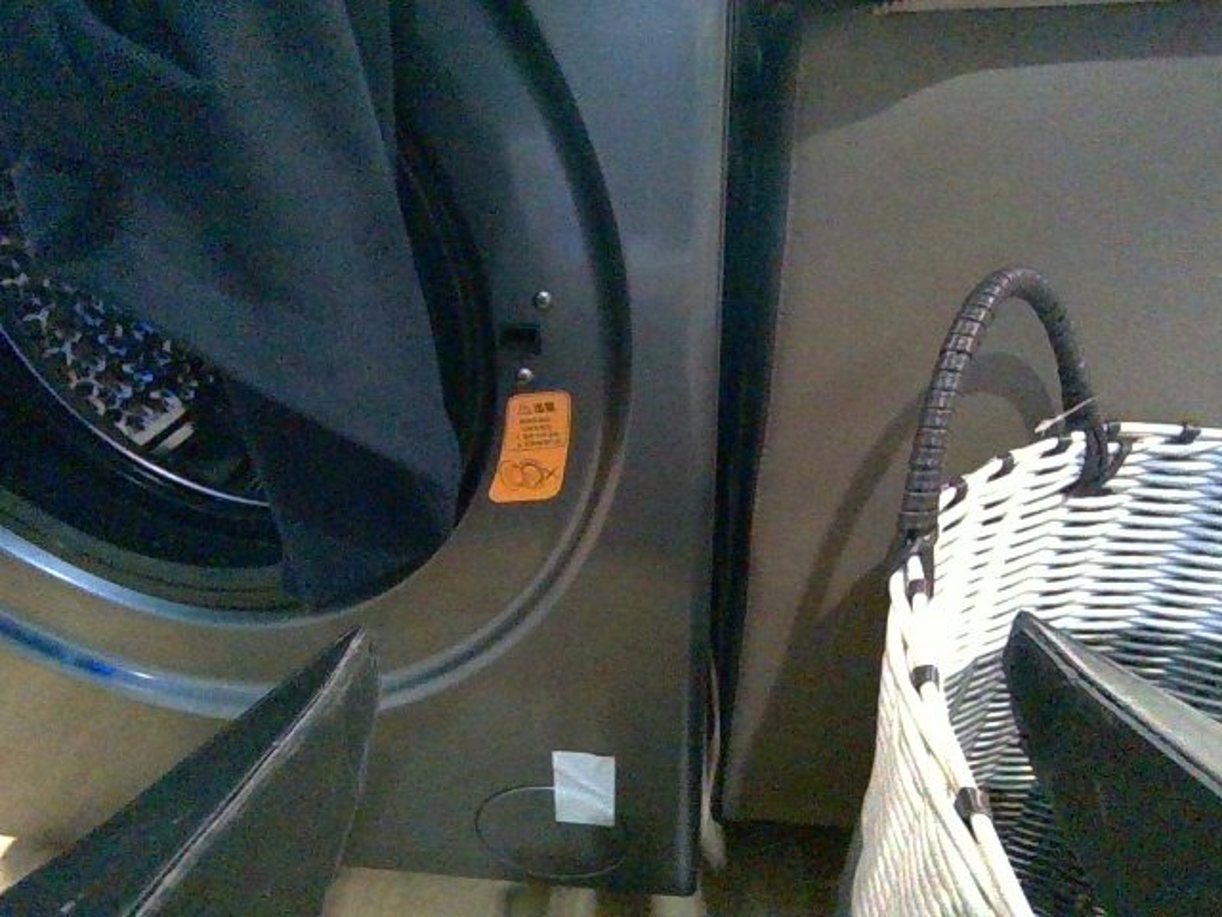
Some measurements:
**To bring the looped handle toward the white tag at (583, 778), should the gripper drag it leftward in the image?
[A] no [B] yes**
B

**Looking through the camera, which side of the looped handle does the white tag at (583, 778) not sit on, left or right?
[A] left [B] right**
B

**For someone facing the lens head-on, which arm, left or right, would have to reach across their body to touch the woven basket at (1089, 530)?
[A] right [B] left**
A

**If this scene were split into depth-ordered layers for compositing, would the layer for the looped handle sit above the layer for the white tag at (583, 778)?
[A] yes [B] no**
A

